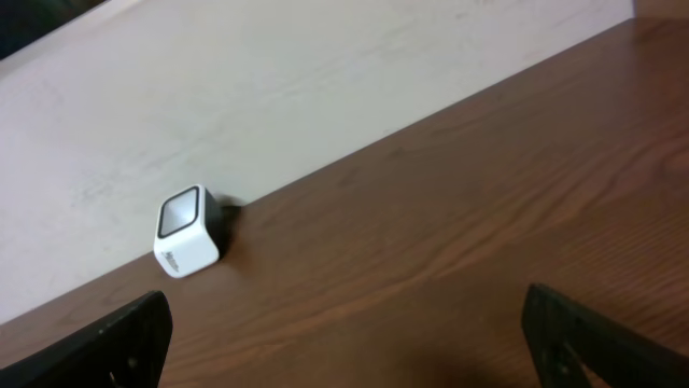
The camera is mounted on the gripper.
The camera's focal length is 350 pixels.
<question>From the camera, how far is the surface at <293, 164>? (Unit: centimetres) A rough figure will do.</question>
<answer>60</answer>
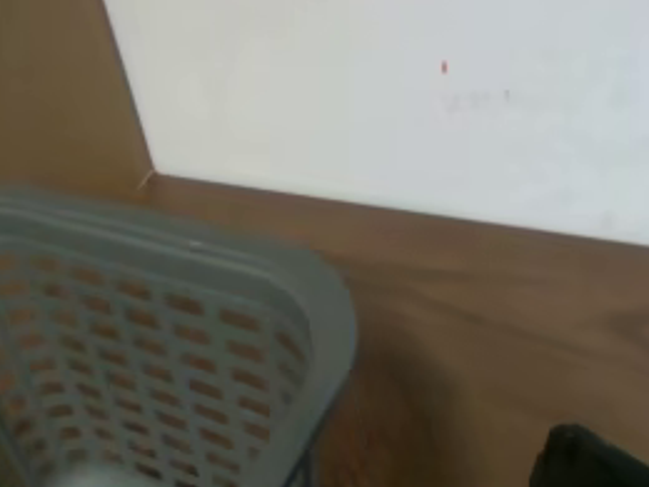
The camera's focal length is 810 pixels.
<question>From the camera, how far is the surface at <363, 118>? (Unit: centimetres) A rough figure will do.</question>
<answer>78</answer>
